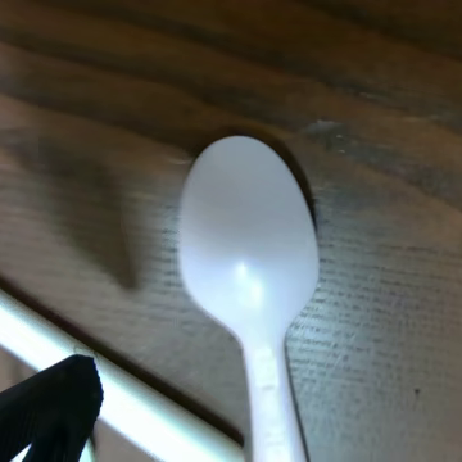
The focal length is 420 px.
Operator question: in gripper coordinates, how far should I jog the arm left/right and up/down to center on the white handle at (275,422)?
0.003 m left and 0.044 m down
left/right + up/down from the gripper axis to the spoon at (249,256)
0.008 m left and 0.023 m up
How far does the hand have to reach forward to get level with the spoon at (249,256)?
0.016 m
